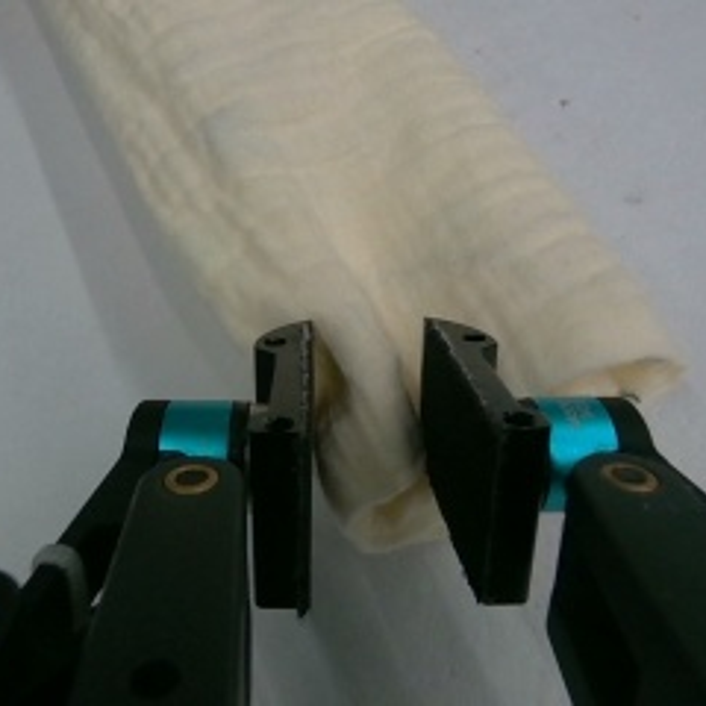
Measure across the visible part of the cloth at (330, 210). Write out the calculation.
Actual size ≈ 7.6 cm
Edge pixels: (201, 291), (496, 108)
Size in the image = √((496 − 201)² + (291 − 108)²) = 347 px
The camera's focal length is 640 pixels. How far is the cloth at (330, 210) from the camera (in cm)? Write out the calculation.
Distance = focal length × actual size / size in the image = 640 × 7.6 / 347 = 14.0 cm
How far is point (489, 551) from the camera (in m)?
0.072
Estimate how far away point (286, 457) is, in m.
0.071
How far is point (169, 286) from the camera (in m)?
0.144
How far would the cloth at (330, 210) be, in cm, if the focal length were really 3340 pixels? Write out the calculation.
Distance = focal length × actual size / size in the image = 3340 × 7.6 / 347 = 73.2 cm
